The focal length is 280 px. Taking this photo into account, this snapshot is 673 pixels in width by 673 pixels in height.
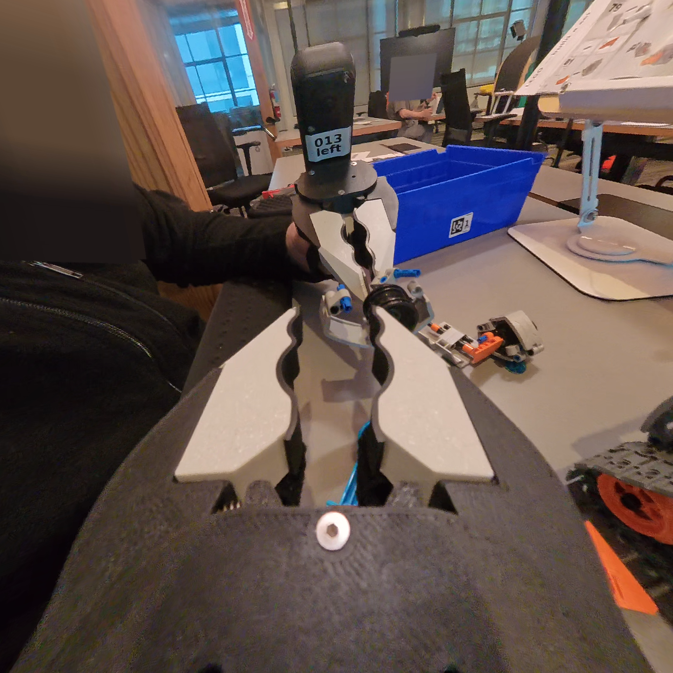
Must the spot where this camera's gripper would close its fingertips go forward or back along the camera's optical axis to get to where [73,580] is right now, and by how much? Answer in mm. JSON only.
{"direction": "back", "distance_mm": 106}

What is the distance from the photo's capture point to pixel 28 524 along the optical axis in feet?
0.51

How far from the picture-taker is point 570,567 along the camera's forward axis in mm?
49

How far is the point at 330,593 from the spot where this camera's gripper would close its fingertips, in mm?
122

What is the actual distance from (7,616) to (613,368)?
436 millimetres

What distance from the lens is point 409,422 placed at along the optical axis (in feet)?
0.24

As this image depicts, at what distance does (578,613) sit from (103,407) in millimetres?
260

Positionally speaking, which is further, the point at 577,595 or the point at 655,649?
the point at 655,649

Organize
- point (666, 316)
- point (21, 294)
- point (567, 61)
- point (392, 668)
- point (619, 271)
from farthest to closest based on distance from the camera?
1. point (567, 61)
2. point (619, 271)
3. point (666, 316)
4. point (21, 294)
5. point (392, 668)

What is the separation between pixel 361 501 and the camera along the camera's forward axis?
185mm

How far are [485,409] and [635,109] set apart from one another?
404 mm

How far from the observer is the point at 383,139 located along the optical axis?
1688 millimetres

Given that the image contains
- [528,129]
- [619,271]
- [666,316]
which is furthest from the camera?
[528,129]

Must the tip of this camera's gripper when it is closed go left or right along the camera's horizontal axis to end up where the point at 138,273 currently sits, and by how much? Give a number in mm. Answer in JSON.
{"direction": "left", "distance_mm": 209}

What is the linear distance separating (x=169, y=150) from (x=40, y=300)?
54.1 centimetres

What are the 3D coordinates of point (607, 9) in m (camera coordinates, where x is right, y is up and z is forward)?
(0.342, 0.412, 0.356)

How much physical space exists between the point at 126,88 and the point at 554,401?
772mm

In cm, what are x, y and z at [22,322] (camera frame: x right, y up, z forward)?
(-19.6, 0.9, 17.6)

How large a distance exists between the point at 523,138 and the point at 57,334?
4.129 feet

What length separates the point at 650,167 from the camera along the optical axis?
7.339 feet

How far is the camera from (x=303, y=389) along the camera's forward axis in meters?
0.27

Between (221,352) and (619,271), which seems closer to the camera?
(221,352)

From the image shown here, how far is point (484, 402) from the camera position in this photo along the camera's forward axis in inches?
3.18

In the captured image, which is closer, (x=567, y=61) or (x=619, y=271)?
(x=619, y=271)

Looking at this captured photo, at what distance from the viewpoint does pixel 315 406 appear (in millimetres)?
249

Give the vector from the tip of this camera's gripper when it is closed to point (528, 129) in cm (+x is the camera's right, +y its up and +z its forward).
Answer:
(60.9, 64.4, 74.6)

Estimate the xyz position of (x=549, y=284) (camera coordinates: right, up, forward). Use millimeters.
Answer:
(258, 63, 343)
